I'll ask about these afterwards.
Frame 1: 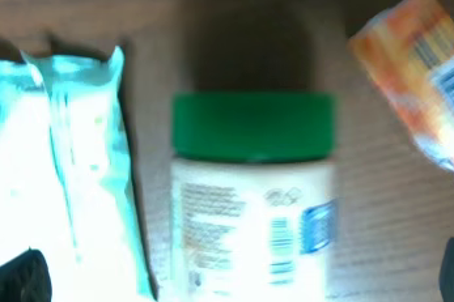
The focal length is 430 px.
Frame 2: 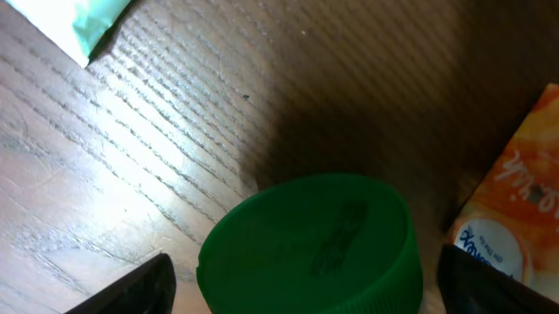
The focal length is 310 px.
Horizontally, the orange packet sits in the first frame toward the right.
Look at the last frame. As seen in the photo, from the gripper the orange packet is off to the right.
